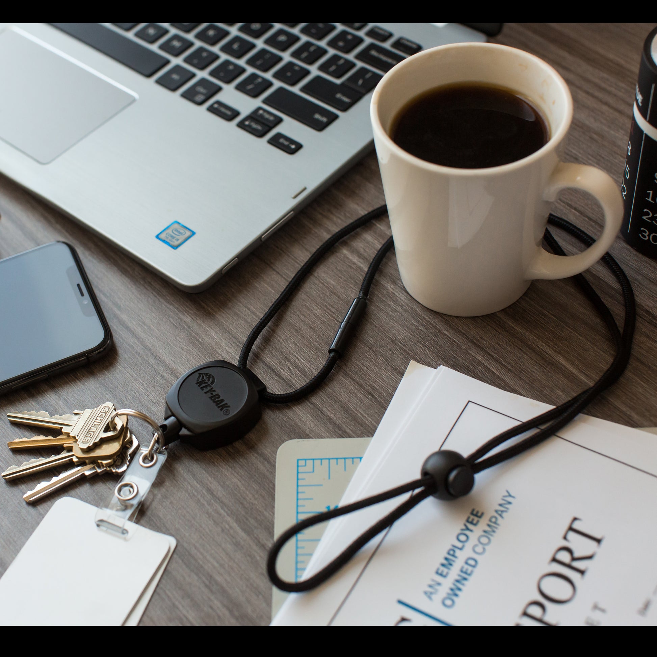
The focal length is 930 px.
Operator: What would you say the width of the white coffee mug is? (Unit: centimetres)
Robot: 9.3
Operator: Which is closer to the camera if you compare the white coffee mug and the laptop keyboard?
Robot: white coffee mug
